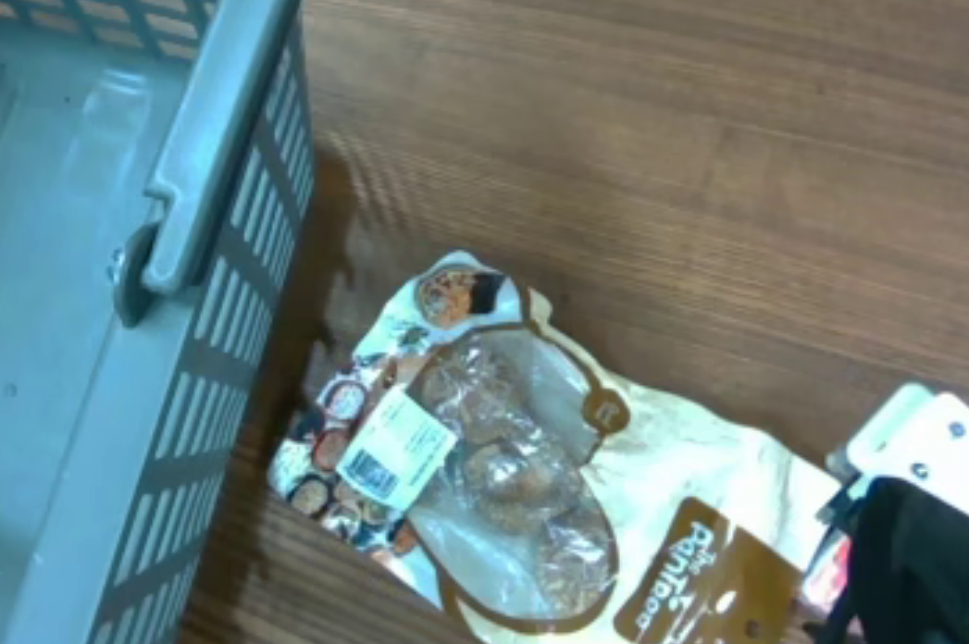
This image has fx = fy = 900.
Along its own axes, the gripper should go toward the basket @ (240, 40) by 34 millimetres to the left and 20 millimetres up.
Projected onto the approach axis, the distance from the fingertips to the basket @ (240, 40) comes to 118 millimetres.
